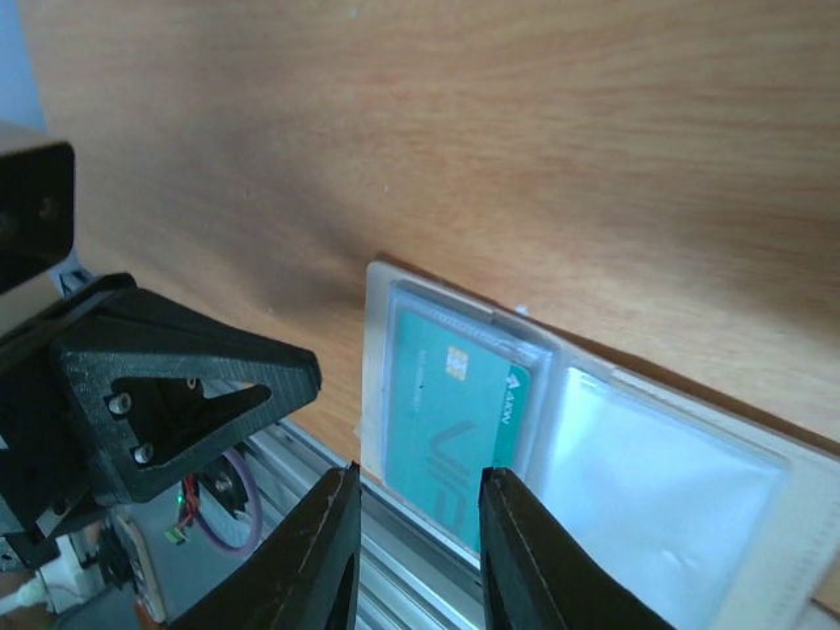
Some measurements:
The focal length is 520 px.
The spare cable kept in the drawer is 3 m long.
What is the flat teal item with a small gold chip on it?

It is a card that looks like a bank card.

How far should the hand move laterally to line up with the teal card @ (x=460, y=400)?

Right: 1.4 centimetres.

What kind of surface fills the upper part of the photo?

It is a brown surface with a wood grain look.

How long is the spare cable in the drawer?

3 m long

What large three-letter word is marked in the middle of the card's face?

VIP

